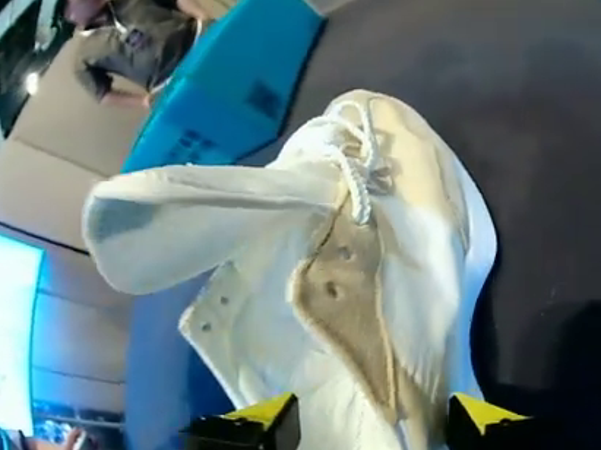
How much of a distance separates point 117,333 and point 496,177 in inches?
79.69

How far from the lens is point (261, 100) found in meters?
0.361

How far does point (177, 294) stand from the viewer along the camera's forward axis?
0.455 metres

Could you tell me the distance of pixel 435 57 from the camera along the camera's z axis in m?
0.241

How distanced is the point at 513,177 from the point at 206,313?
18.1 centimetres

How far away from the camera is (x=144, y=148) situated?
0.429m

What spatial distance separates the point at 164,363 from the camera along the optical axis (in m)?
0.438

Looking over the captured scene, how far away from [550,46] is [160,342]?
644 millimetres

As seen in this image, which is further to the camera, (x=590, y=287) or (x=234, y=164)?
(x=234, y=164)

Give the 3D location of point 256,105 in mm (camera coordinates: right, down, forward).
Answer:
(-59, -146, 357)

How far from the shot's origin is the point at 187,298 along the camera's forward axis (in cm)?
41.7

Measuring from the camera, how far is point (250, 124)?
363 mm

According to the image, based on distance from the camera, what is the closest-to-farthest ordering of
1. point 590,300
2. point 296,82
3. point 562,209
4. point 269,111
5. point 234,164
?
point 590,300 → point 562,209 → point 269,111 → point 296,82 → point 234,164

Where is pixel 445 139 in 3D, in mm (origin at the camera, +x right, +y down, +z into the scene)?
(99, -66, 199)

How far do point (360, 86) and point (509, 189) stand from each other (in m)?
0.202

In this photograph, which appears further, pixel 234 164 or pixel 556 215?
pixel 234 164

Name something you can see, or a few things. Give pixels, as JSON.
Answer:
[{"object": "shoe", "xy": [354, 260]}]

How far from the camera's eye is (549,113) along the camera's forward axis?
146 millimetres
